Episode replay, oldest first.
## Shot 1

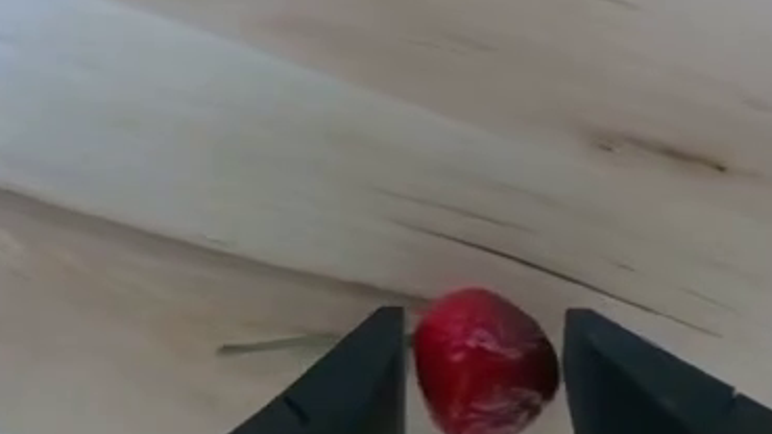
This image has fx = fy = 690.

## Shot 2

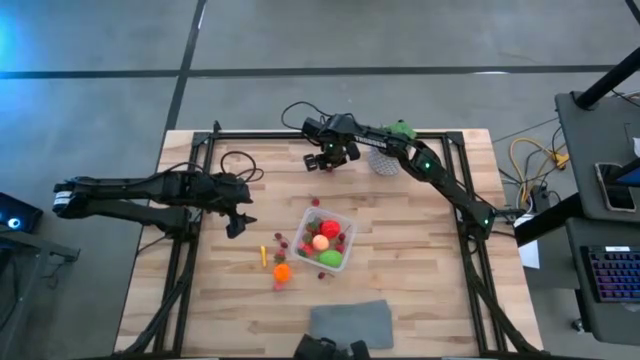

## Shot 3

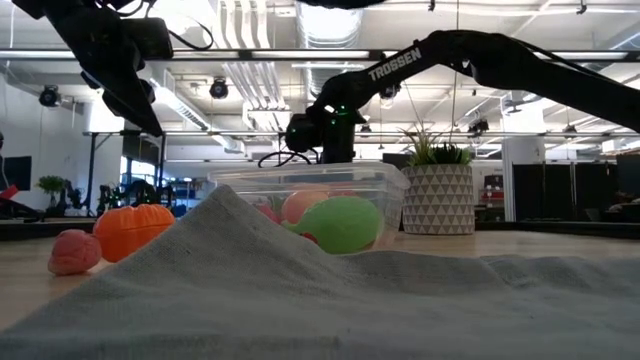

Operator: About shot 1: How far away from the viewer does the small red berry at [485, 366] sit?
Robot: Roughly 10.2 centimeters.
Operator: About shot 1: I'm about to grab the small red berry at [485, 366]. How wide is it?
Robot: That'd be about 2.4 centimeters.
